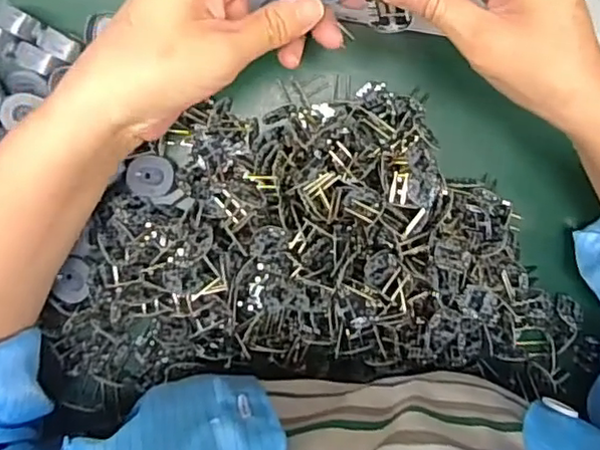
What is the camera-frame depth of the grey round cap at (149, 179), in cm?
38.2
